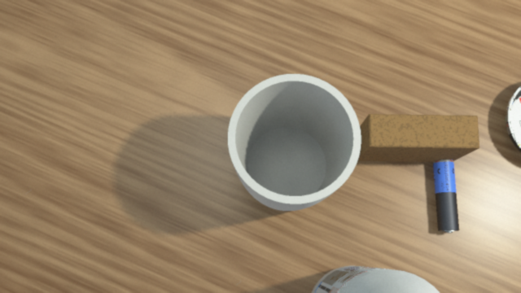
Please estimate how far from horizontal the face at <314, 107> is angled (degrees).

88

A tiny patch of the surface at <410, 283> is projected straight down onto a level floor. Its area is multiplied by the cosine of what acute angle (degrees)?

62

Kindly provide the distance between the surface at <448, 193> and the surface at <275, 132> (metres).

0.13

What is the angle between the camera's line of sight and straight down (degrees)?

12

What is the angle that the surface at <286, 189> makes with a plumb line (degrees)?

90

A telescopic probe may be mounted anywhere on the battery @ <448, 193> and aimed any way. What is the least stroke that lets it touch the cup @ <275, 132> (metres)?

0.07

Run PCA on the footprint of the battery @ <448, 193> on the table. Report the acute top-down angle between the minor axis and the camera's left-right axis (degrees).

1

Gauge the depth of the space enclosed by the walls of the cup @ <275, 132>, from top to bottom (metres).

0.09

